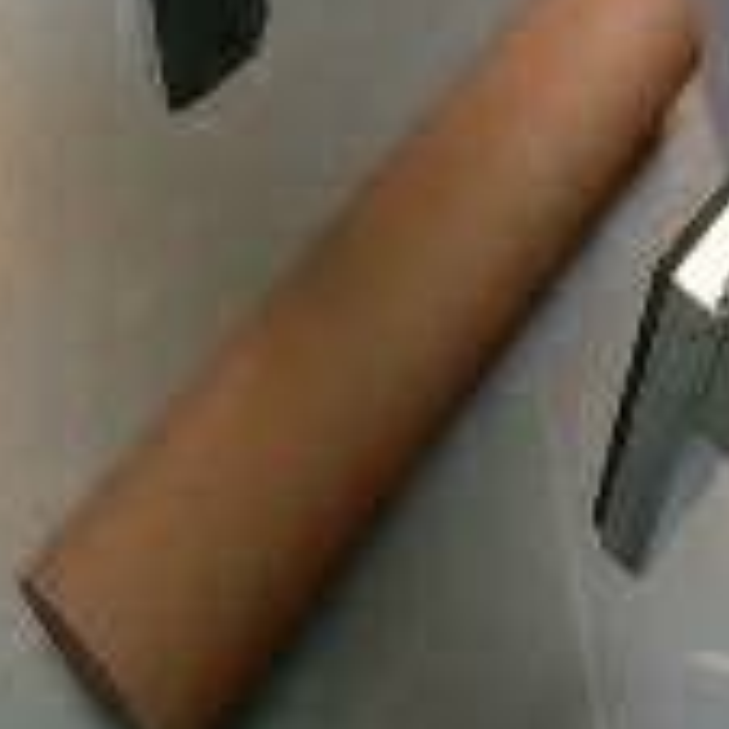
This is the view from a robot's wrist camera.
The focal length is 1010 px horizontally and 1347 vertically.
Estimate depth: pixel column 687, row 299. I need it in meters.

0.113 m.

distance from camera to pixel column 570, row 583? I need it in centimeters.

16.8 cm.

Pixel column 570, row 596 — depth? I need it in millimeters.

166 mm.

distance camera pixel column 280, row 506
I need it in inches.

5.9 in.

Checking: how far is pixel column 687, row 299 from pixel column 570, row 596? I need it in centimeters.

6.4 cm.

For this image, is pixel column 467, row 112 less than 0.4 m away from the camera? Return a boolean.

True

